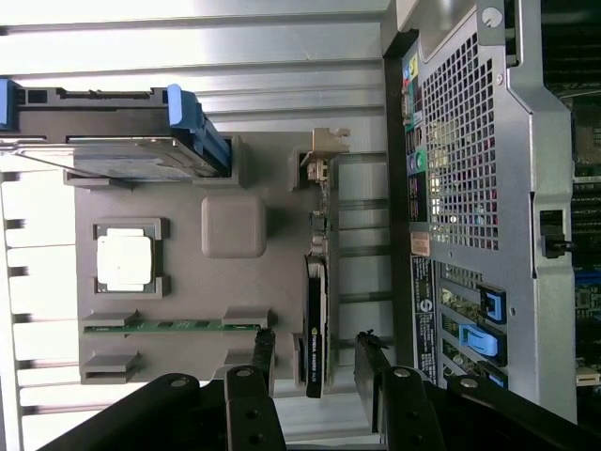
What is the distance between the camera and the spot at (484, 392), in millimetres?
roughly 94 millimetres

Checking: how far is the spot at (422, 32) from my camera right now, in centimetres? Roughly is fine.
roughly 26 centimetres

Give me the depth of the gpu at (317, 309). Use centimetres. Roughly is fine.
roughly 24 centimetres

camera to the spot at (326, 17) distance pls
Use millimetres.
roughly 311 millimetres

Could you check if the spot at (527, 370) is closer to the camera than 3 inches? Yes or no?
no

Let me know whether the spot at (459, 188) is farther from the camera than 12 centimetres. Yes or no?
yes

